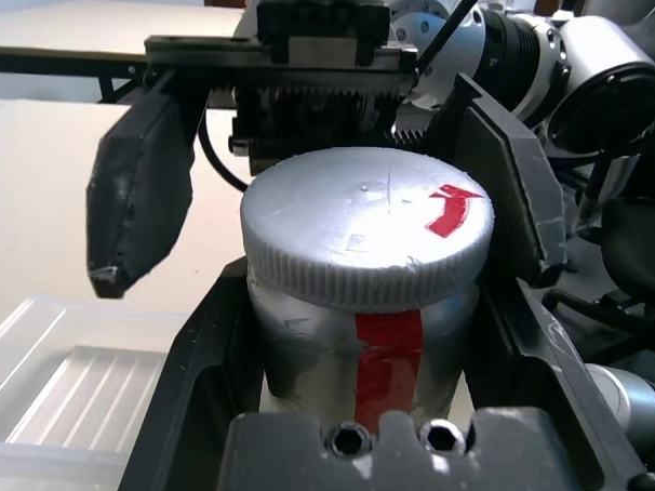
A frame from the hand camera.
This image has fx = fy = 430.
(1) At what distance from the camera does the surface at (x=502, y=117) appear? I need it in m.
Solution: The camera is 0.100m from the surface at (x=502, y=117).
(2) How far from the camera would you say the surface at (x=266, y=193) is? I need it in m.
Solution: About 0.098m from the camera.
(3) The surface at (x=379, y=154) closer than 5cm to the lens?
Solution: no
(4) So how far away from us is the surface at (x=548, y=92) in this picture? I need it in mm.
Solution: Roughly 252mm from the viewpoint.
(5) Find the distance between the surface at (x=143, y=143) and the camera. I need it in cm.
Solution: About 8.6cm from the camera.
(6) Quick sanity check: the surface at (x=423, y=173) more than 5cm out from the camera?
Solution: yes
